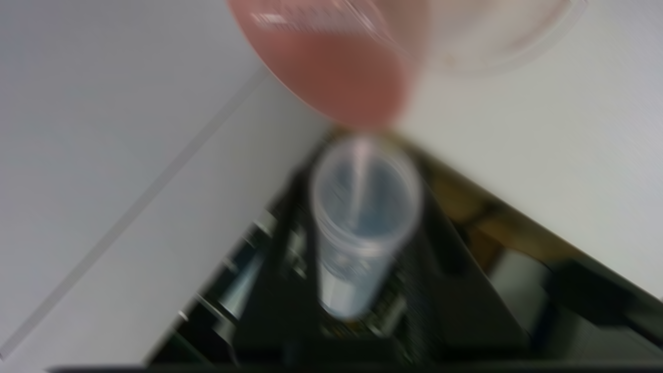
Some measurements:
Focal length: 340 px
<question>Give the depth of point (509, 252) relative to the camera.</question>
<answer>191.4 cm.</answer>
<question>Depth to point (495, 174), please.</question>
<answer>34.4 cm.</answer>
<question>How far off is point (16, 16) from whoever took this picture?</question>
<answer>19.3 cm.</answer>
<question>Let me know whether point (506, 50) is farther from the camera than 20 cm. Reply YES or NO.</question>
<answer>NO.</answer>
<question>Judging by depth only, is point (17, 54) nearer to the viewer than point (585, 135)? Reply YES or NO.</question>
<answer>YES.</answer>
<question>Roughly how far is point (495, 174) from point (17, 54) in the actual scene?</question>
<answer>39.4 cm.</answer>
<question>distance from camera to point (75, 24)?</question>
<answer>22.0 cm.</answer>
